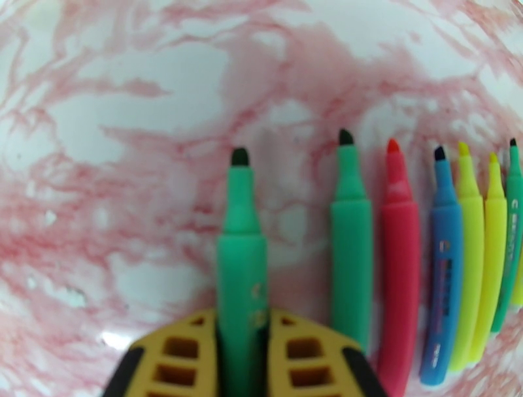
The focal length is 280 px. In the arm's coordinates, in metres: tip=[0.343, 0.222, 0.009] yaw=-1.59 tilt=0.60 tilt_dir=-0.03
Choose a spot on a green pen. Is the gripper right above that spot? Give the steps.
Green pen: pixel (240, 261)
Going straight down, the gripper lands at: (253, 324)
Gap right in the picture ~ -0.004 m
Gap up in the picture ~ 0.027 m
Picture right, in the arm's axes = (cos(yaw), sin(yaw)) = (cos(-1.59), sin(-1.59)) = (-0.019, -1.000)
Picture up, in the arm's axes = (-sin(yaw), cos(yaw)) = (1.000, -0.019)
Move = gap right * picture right + gap up * picture up = -0.004 * (-0.019, -1.000) + 0.027 * (1.000, -0.019) = (0.027, 0.003) m
Goal = tip + move = (0.343, 0.222) + (0.027, 0.003) = (0.370, 0.225) m
Length of the move = sqrt(0.027**2 + 0.003**2) = 0.027 m
Lined up (within 0.02 m)? 0.027 >= 0.02, so no
